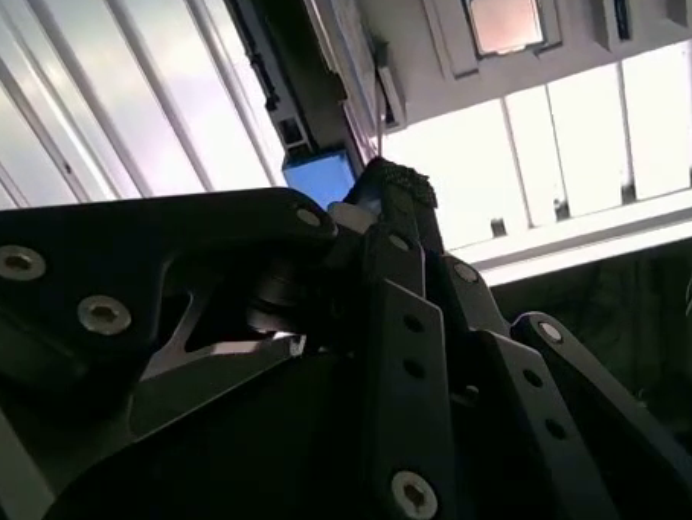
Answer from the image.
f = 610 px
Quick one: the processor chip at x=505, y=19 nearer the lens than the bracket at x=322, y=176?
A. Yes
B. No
B.

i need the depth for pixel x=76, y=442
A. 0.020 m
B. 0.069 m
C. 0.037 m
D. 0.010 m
B.

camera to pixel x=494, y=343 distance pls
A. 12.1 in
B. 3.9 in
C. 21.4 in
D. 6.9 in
B.

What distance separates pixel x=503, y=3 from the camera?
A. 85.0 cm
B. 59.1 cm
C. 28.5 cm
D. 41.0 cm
C.

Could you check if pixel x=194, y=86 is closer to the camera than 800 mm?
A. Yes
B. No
A.

